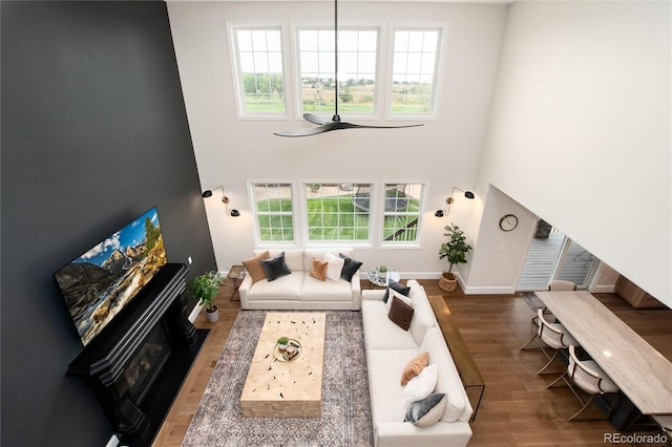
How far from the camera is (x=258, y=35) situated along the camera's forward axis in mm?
5000

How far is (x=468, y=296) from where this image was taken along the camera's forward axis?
6070 millimetres

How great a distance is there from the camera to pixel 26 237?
2.55m

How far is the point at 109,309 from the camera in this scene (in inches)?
130

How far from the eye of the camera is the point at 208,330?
17.1ft

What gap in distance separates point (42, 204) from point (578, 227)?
5.18 meters

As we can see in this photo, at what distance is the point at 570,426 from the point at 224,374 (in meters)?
4.48

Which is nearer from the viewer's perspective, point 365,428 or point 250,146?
point 365,428

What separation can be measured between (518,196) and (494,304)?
2.35m

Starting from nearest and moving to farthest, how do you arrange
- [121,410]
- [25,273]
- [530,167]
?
[25,273], [121,410], [530,167]

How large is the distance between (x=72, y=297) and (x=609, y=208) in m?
5.05

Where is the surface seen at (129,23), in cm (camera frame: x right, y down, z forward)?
(-257, -249, 385)

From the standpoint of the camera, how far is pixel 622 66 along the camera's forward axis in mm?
2785

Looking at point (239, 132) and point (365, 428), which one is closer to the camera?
point (365, 428)

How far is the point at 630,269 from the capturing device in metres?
2.71

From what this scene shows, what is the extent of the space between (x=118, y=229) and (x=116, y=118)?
4.23 ft

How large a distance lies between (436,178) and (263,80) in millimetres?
3550

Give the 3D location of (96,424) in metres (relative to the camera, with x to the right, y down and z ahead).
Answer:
(-2.53, 2.12, 3.27)

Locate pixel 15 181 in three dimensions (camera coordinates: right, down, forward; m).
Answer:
(-2.56, -0.34, 2.47)

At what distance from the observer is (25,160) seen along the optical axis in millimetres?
2557

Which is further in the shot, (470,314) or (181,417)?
(470,314)

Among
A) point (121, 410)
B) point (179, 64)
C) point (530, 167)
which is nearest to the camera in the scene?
point (121, 410)

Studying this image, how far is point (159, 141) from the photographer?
4.47 m
